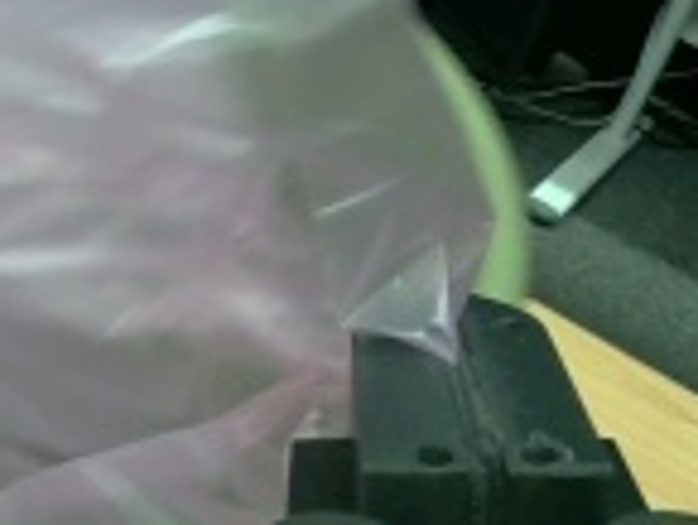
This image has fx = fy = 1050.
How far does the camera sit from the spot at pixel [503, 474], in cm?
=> 8.2 centimeters
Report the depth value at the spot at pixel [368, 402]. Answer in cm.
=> 9.2 centimeters
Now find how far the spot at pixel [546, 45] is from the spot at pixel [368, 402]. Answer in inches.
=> 74.0 inches
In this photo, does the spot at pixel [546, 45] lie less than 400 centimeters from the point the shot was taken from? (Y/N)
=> Y
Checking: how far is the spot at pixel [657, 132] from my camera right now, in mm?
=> 2117 millimeters
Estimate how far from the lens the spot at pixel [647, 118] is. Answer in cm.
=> 208.4 centimeters
